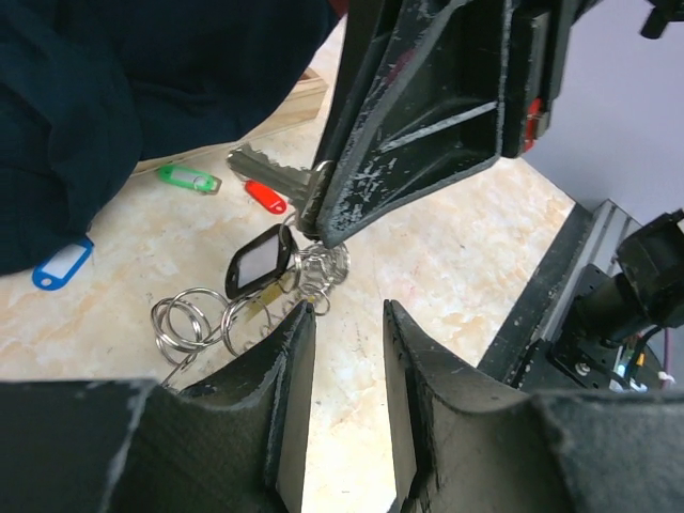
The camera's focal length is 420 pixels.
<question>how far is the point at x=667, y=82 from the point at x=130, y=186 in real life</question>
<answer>27.8 inches</answer>
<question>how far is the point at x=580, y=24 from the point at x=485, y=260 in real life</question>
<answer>16.2 inches</answer>
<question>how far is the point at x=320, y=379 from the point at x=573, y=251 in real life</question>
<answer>17.7 inches</answer>
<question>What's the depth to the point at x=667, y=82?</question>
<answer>23.1 inches</answer>
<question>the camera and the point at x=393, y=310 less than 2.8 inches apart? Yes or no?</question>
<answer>No</answer>
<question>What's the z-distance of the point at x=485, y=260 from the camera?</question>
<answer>19.3 inches</answer>
